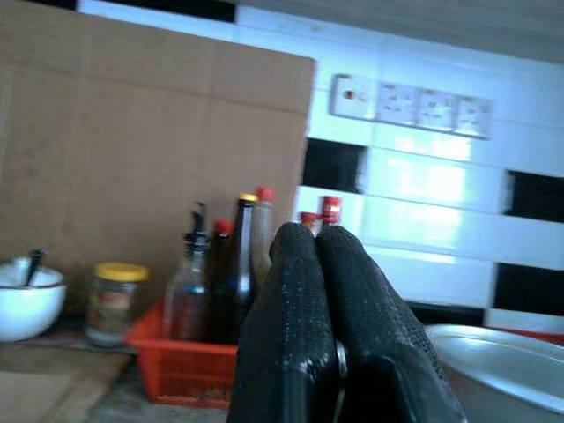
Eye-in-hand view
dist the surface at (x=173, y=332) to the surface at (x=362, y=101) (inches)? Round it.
Around 21 in, point to point.
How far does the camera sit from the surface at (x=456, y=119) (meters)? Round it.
Somewhere near 0.71 m.
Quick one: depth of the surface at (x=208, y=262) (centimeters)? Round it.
Estimated at 47 cm.
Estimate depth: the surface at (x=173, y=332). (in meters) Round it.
Its depth is about 0.44 m.
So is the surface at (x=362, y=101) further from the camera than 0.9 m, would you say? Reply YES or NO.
NO
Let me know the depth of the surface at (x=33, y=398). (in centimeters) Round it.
That's 37 cm.
